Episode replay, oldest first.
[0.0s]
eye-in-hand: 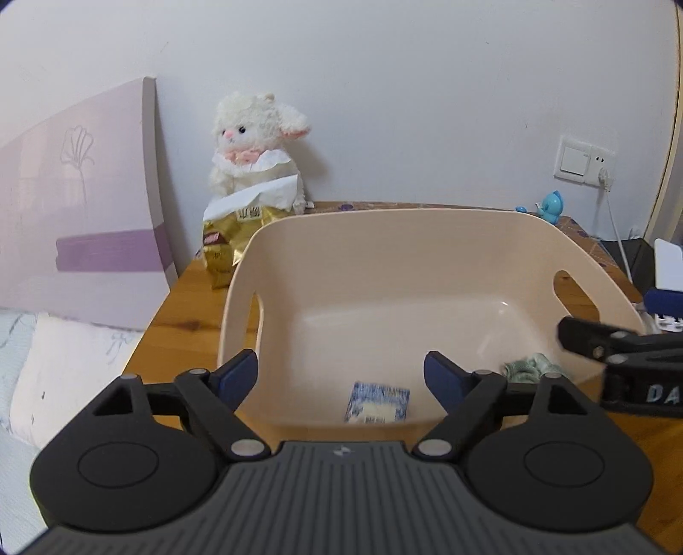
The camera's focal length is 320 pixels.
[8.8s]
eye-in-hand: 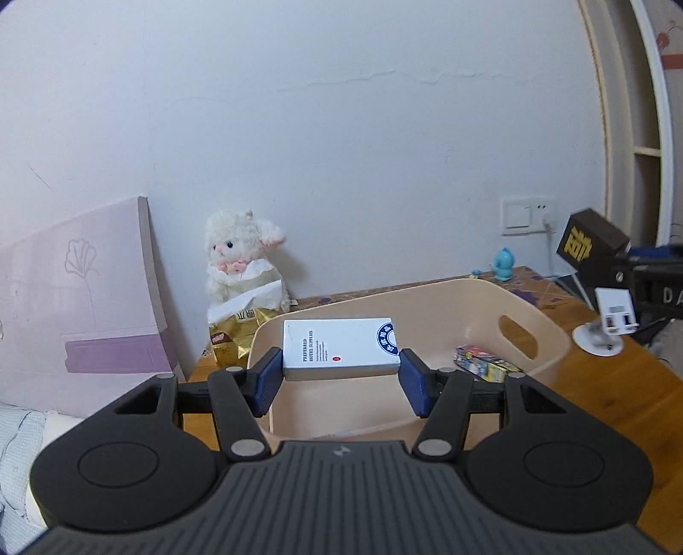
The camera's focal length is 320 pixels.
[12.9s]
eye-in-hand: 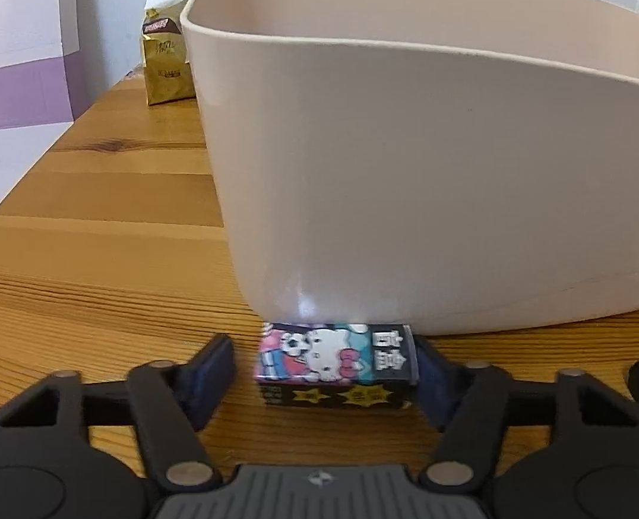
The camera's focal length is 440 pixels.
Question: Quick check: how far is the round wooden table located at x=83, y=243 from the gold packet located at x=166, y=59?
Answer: approx. 17.5 centimeters

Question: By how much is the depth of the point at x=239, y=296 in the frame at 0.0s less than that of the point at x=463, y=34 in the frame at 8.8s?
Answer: 29.0 centimeters

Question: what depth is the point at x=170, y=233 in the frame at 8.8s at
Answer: approx. 60.4 centimeters

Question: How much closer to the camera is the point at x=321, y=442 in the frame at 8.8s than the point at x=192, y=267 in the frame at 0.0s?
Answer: 35.5 centimeters

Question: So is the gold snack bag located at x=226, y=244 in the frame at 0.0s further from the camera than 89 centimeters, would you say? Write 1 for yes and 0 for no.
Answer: 0

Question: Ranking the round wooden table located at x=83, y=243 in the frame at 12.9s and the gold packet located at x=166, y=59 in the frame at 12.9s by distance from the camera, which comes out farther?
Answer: the gold packet

